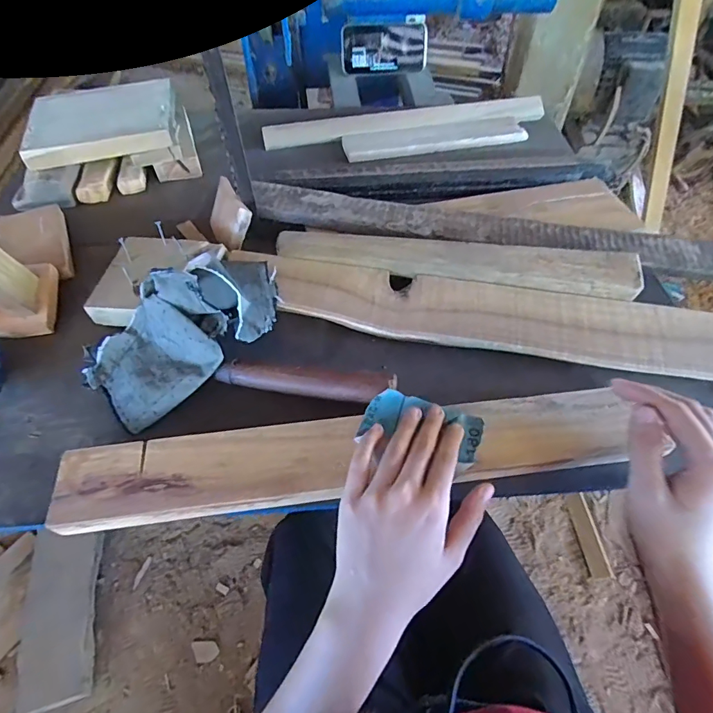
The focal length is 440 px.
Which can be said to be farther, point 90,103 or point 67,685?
point 67,685

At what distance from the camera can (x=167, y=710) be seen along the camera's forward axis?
0.840 m

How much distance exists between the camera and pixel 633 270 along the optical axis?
433mm

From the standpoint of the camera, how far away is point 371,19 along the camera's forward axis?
2.486 ft

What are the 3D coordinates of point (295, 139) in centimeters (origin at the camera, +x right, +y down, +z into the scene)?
(-9.0, -32.1, 64.6)

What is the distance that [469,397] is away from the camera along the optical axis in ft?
1.342

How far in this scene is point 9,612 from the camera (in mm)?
933

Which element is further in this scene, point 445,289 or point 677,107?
point 677,107

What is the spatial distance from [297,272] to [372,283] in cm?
7.8

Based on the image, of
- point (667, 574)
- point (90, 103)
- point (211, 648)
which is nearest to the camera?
point (667, 574)

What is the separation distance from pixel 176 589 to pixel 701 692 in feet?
3.150

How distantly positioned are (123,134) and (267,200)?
0.218 meters

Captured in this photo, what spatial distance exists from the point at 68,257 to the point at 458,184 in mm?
473

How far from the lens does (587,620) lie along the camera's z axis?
0.962 metres

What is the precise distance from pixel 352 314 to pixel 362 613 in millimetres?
253

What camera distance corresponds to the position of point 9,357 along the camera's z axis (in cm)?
41.8

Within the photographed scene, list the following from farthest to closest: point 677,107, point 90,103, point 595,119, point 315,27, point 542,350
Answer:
point 595,119 > point 677,107 > point 315,27 > point 90,103 > point 542,350

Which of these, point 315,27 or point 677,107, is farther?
point 677,107

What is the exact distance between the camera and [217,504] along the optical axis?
1.049 ft

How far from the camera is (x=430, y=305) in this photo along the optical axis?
432mm

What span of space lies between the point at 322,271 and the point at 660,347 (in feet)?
1.094

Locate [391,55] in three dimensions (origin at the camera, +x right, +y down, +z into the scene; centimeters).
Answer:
(6.3, -53.8, 78.4)

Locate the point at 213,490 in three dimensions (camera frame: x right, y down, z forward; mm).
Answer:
(-105, 99, 323)
